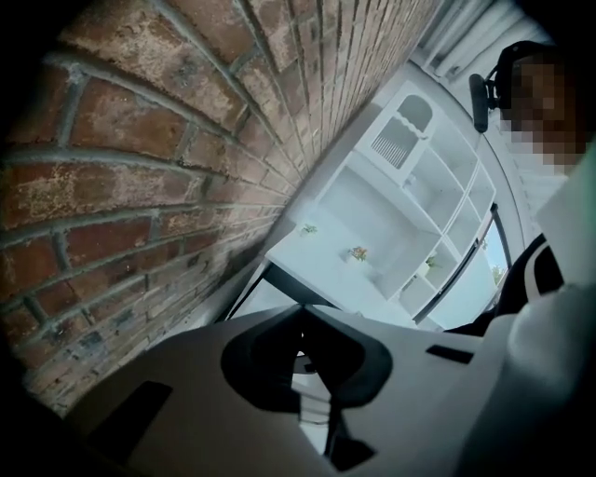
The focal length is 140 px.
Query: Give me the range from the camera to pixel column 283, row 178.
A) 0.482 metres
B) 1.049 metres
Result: A)
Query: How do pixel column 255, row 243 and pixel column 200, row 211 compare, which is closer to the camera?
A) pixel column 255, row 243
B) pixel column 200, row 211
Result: B)
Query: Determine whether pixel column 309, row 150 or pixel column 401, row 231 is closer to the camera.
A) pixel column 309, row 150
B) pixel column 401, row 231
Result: A)
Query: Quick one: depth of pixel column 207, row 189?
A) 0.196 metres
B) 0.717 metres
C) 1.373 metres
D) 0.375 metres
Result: A)
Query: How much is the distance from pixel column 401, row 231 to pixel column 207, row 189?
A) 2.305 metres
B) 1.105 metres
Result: B)
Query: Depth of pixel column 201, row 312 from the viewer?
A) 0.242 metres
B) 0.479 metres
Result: B)
